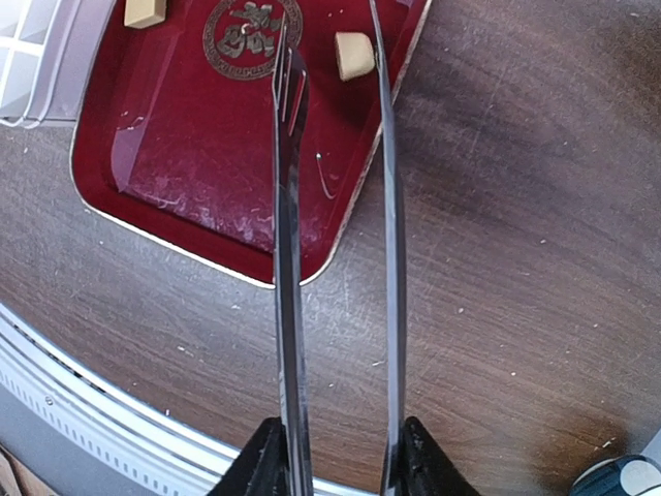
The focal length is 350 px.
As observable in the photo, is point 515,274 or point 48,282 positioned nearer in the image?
point 515,274

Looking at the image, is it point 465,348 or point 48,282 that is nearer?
point 465,348

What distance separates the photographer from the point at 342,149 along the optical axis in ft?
0.547

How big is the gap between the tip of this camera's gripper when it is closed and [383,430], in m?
0.140

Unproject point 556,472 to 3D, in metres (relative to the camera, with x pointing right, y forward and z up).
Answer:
(0.188, 0.213, -0.194)

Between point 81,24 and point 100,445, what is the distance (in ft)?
1.155

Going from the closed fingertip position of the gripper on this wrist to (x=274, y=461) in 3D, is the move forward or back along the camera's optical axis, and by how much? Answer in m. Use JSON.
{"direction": "back", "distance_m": 0.020}

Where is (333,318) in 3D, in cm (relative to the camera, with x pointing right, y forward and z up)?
(-0.1, 19.3, -4.1)

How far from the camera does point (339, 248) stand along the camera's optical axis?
0.598 ft

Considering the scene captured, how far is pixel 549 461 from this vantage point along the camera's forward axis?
210 millimetres

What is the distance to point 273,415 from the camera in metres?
0.215

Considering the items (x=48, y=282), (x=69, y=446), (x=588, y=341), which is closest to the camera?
(x=588, y=341)

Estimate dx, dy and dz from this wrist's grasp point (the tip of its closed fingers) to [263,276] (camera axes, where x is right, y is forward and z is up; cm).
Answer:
(-3.7, 8.0, 3.9)

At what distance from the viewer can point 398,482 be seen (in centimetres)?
7.8

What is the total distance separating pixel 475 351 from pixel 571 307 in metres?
0.067

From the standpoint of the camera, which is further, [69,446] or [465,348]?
[69,446]

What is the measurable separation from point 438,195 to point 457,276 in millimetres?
45

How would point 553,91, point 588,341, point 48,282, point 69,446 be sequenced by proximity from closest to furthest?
point 553,91 → point 588,341 → point 48,282 → point 69,446

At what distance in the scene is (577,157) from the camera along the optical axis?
0.512 ft

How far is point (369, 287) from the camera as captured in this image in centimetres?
18.6

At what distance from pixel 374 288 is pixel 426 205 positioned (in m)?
0.052

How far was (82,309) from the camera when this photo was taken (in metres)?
0.213

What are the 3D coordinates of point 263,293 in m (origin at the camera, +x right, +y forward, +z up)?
(-0.040, 0.193, -0.027)

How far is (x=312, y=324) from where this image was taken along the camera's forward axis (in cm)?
19.5

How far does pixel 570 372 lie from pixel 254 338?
0.209 m

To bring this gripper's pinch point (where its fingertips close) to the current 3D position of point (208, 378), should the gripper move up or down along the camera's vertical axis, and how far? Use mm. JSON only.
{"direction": "down", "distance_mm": 35}

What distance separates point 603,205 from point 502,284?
79 millimetres
